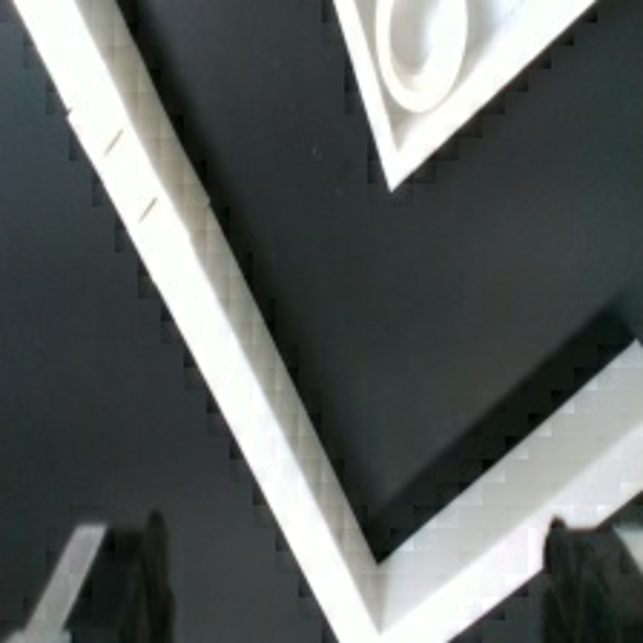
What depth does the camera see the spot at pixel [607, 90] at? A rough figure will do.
194 millimetres
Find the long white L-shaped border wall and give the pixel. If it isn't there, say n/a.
[231, 317]
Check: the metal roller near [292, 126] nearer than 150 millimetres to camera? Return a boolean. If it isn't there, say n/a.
n/a
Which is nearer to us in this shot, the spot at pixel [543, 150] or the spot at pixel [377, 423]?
the spot at pixel [543, 150]
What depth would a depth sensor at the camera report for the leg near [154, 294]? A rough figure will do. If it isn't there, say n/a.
n/a
